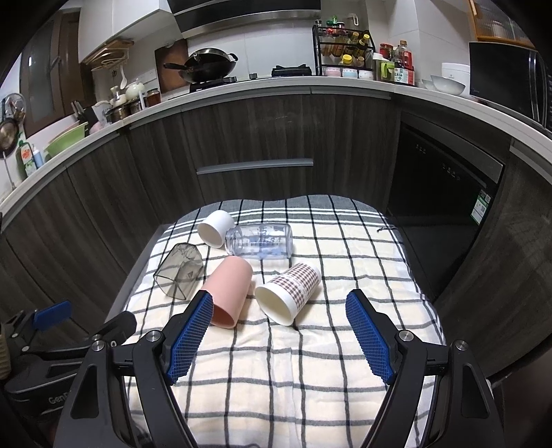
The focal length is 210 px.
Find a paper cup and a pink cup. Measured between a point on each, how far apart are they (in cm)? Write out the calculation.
Paper cup: at (280, 297), depth ≈ 27.6 cm
Pink cup: at (228, 282), depth ≈ 31.1 cm
Offset in the image plane ≈ 7.9 cm
Depth offset = 31.1 − 27.6 = 3.5 cm
Straight-line distance = √(offset in the image plane² + depth offset²) = √(7.9² + 3.5²) = 8.6 cm
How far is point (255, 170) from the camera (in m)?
1.001
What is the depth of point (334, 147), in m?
0.899
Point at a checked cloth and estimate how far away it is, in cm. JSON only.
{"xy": [261, 383], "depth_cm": 24.2}
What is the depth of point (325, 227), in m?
0.485
